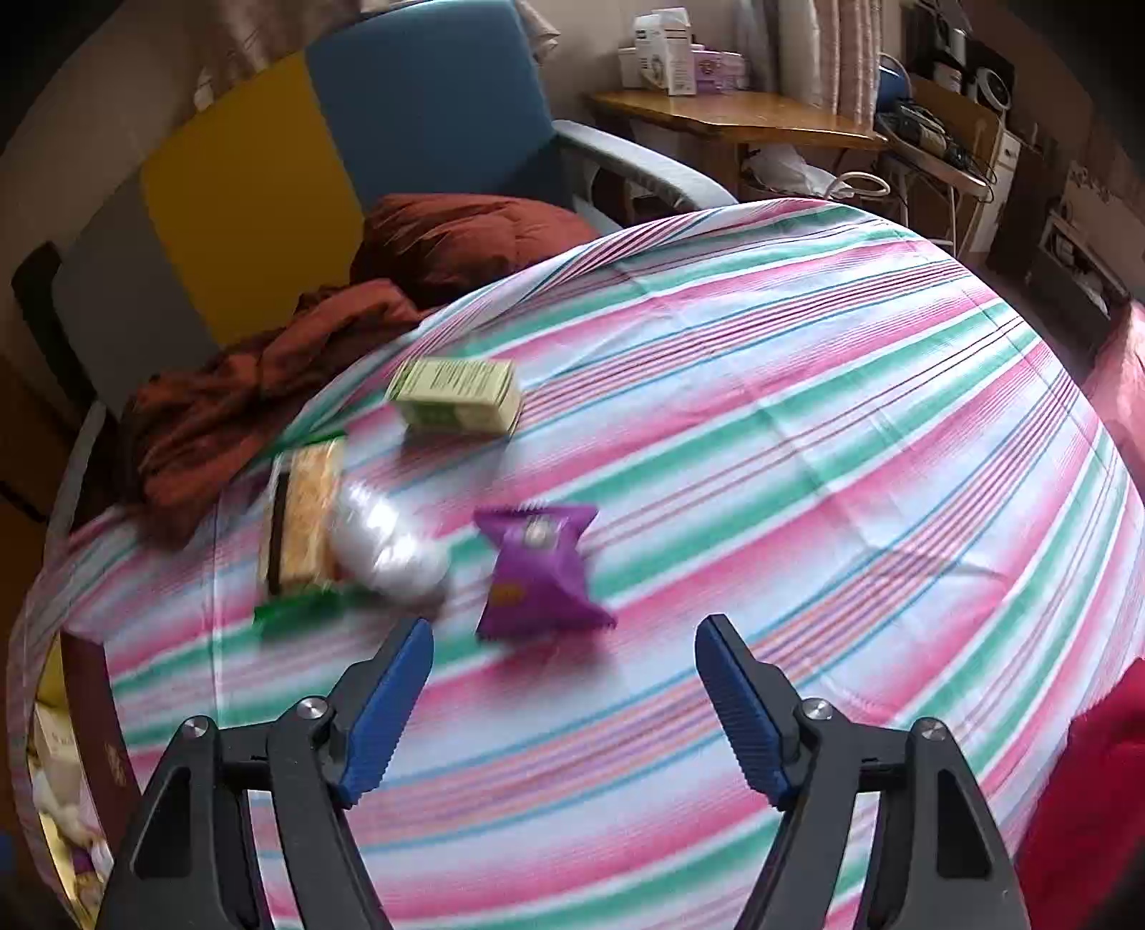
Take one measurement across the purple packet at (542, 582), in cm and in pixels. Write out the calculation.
True size ≈ 5.5 cm
Endpoints: (536, 506), (546, 633)
Size in the image = √((546 − 536)² + (633 − 506)²) = 127 px
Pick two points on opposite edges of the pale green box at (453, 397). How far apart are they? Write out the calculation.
True size ≈ 4.3 cm
Endpoints: (451, 434), (456, 359)
Size in the image = √((456 − 451)² + (434 − 359)²) = 75 px
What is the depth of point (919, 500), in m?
0.18
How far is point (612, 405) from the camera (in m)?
0.24
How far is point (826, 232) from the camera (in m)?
0.31
